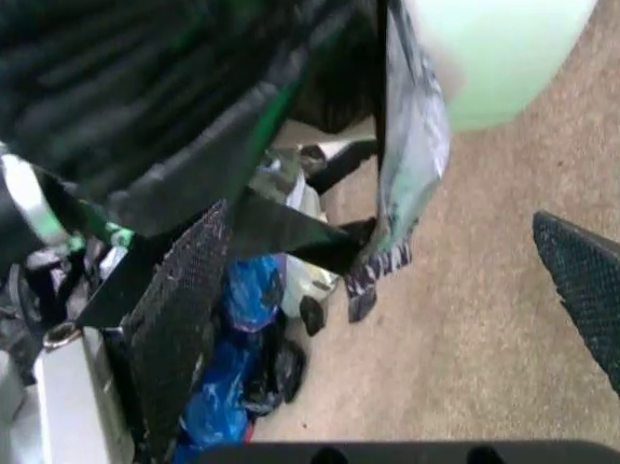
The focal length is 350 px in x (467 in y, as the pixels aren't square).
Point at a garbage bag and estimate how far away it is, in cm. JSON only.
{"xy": [251, 296], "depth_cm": 68.5}
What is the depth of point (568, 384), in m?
0.329
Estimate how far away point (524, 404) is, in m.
0.351
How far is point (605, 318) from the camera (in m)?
0.086
